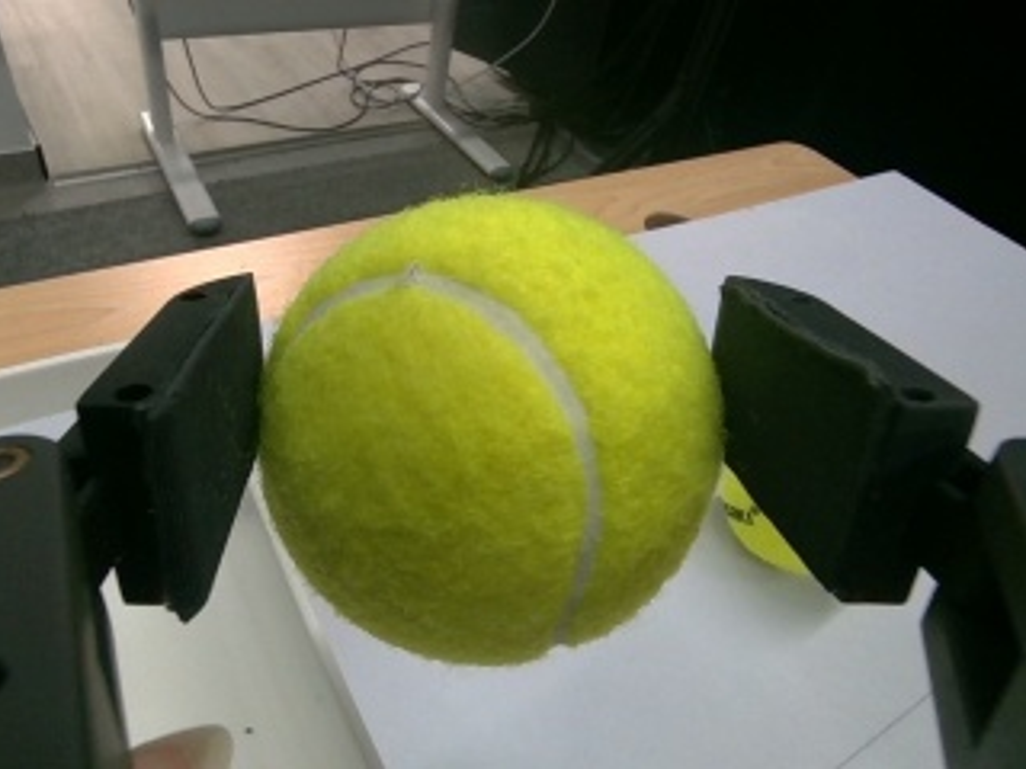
How much is the width of the ball? (Unit: cm) Digits only.
=> 7
